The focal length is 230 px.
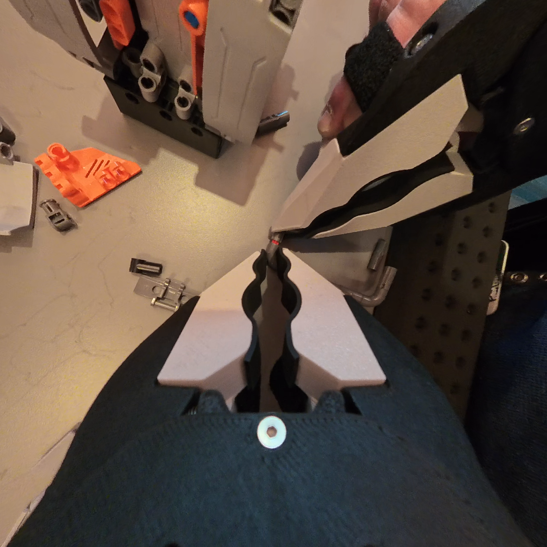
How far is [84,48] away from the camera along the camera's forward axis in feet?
0.29

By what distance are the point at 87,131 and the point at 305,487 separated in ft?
0.59

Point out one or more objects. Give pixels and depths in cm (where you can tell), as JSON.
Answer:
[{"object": "pale bench", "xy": [177, 231], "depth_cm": 14.0}, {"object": "small dark grey pin", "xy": [271, 250]}, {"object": "orange panel", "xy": [89, 174], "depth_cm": 12.5}]

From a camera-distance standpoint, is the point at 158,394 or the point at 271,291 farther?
the point at 271,291

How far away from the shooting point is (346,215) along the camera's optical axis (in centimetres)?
12.9

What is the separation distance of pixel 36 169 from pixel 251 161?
0.12 m

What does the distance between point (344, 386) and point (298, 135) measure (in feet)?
0.53

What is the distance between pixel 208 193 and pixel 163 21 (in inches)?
2.88

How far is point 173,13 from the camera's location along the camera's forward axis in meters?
0.08

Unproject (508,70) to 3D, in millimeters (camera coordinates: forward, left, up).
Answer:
(72, -74, 64)

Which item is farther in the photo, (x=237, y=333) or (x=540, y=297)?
(x=540, y=297)

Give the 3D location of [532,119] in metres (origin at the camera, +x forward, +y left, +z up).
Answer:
(0.081, -0.092, 0.054)

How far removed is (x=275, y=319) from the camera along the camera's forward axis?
0.520 feet

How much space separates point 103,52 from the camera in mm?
101

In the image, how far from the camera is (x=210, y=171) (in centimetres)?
14.5

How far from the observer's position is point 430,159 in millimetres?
97

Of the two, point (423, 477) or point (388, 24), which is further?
point (388, 24)

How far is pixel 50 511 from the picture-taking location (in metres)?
0.04
